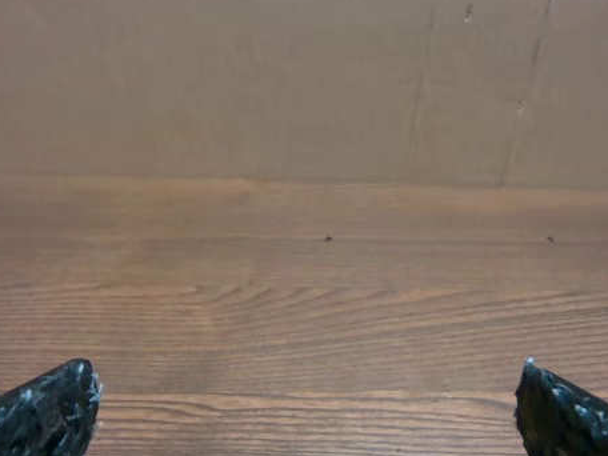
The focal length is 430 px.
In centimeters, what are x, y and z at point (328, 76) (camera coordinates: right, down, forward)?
(3.3, -19.7, 56.6)

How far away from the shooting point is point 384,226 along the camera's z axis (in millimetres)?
515

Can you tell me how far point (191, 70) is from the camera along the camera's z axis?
1.838 feet

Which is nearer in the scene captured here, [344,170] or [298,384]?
[298,384]

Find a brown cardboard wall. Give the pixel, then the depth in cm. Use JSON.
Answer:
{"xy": [287, 72], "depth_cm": 56.3}

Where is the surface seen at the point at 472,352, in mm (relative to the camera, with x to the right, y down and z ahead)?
(134, 99, 338)

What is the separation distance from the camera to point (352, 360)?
32.8 cm

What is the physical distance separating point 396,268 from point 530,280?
5.22 inches

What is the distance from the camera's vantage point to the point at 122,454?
10.14 inches

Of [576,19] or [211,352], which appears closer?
[211,352]

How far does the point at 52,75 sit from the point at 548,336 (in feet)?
2.084

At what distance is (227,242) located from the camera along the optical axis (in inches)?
18.50

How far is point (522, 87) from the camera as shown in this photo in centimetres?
57.4

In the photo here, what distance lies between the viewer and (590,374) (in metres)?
0.320

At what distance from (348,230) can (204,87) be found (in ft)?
0.880

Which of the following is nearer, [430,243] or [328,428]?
[328,428]

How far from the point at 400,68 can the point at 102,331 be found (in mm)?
461

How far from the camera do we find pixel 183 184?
0.600 metres
